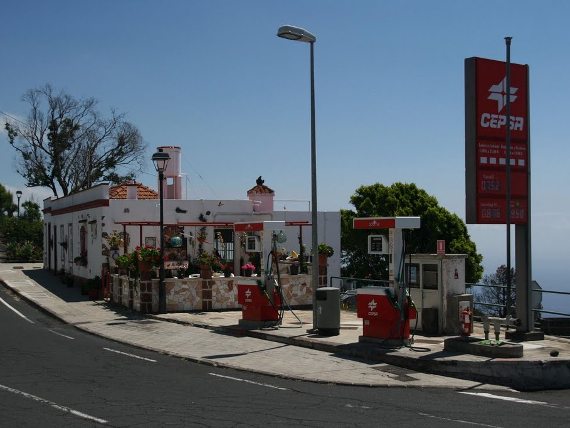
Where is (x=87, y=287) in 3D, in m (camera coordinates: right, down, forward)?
(-7.63, 2.85, 25.19)

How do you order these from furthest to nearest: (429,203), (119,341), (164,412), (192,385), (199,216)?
(429,203) → (199,216) → (119,341) → (192,385) → (164,412)

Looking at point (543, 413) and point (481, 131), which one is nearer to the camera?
point (543, 413)

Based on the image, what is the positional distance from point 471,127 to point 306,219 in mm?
17231

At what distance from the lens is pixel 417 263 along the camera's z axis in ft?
49.8

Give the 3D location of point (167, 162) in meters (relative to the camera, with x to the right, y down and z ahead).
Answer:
(-5.33, -2.31, 29.43)

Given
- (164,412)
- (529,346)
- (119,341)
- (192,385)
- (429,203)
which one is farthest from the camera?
(429,203)

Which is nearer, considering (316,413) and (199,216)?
(316,413)

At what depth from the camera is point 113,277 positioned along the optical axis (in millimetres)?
23155

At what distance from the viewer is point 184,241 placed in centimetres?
2560

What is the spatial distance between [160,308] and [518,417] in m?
13.2

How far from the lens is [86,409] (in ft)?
27.1

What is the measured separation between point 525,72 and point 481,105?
1683mm

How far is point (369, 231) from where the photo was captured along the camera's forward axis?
4408 centimetres

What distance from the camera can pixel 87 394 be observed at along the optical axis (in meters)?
9.20

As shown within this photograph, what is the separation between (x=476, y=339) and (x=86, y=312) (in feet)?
43.5

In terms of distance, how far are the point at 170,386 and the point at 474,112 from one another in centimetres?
855

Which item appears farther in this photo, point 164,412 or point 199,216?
point 199,216

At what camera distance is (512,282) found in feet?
128

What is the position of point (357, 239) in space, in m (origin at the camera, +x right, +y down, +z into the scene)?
(5.05, 1.78, 45.61)

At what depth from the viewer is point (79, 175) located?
202ft

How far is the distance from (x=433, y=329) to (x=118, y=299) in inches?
478

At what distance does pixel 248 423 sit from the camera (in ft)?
25.4
